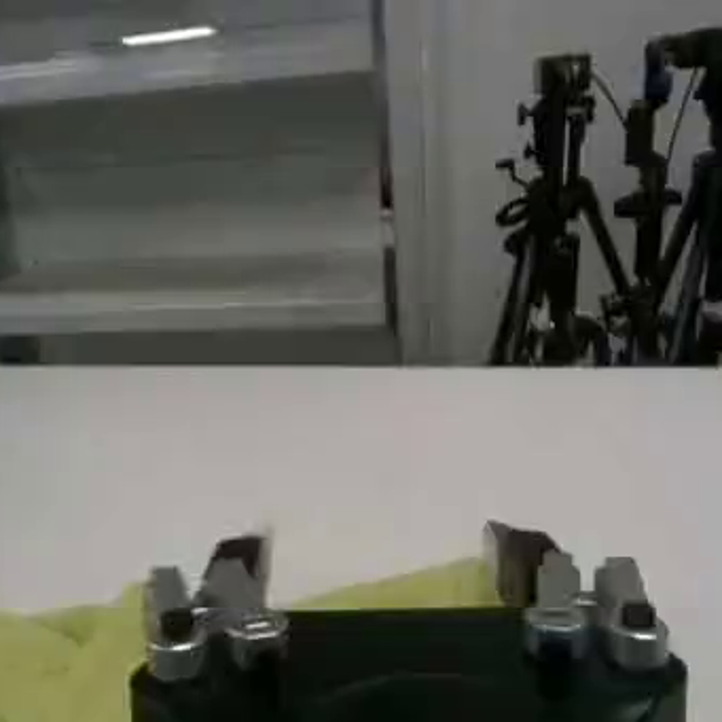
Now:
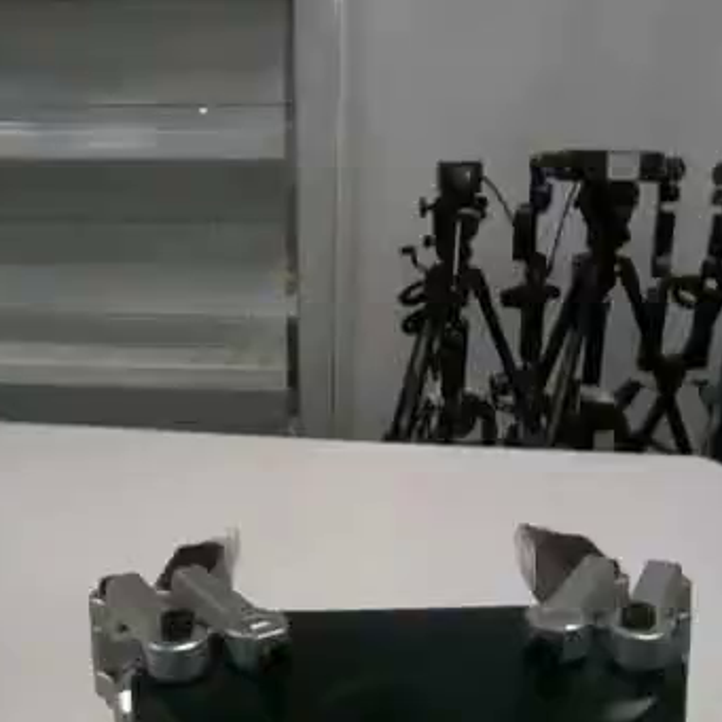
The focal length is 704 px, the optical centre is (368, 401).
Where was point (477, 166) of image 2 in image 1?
[585, 59]
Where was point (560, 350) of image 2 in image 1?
[678, 264]
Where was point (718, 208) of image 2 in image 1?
out of view
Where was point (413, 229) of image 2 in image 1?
[512, 141]
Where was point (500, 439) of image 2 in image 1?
[614, 364]
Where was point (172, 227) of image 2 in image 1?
[253, 159]
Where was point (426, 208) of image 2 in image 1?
[526, 115]
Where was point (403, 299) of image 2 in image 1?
[501, 219]
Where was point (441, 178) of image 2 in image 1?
[543, 78]
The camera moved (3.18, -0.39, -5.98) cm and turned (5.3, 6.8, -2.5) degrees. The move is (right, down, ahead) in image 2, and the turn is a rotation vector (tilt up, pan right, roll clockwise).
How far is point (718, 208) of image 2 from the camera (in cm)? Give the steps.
Same point in image 1: out of view, so can't triangulate
Depth ≈ 137.7 cm
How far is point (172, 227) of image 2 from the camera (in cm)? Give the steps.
Same point in image 1: (253, 159)
Lens distortion: small
With the camera's turn undone = (253, 159) rotated by (-5.3, -6.8, 2.5) degrees = (179, 218)
Disparity in y = 218 - 227 = -9 px, too small to triangulate
Depth ≈ 145.1 cm
